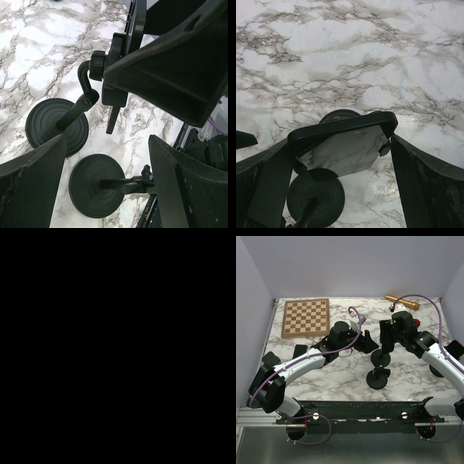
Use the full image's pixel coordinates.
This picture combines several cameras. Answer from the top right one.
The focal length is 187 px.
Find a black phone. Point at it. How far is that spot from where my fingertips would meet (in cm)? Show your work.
Where the fingertips would meet: at (343, 139), depth: about 14.9 cm
Black phone: at (340, 145), depth: about 12.7 cm
Forward = object depth - fingertip depth = 12.7 - 14.9 = -2.2 cm
Right of the fingertips: about -0.1 cm
Down from the fingertips: about 0.1 cm
Straight-line distance = sqrt(forward^2 + right^2 + down^2) = sqrt((-2.2)^2 + (-0.1)^2 + 0.1^2) = 2.2 cm
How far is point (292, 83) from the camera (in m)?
0.38
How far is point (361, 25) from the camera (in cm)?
38.7
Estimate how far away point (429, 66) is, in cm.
37.9
